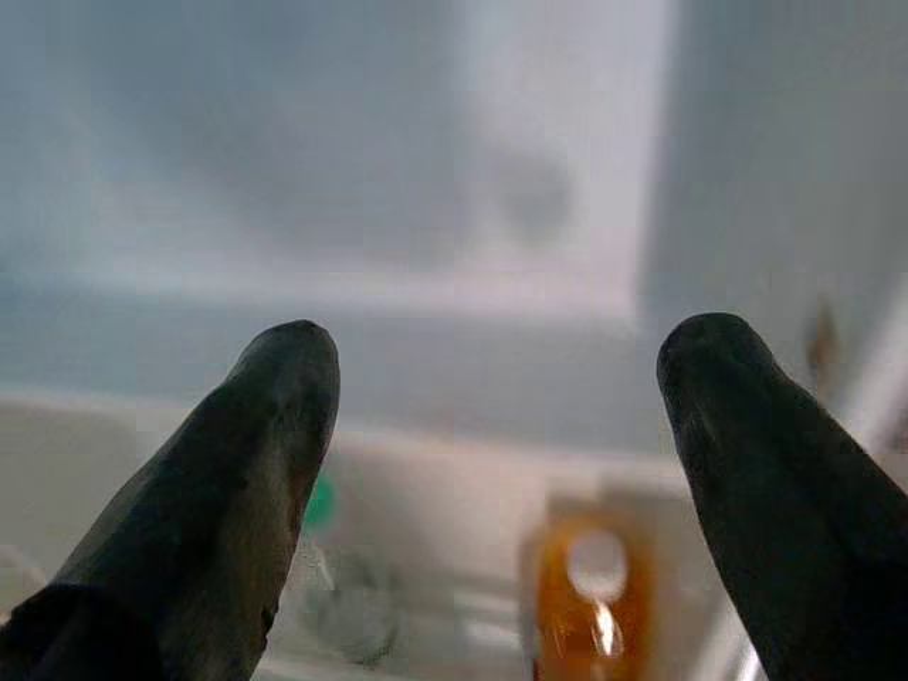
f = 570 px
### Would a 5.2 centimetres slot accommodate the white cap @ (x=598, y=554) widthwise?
yes

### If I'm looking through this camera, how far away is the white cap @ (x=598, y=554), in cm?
26.6 centimetres

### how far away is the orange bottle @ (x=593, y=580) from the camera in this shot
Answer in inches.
10.2 inches

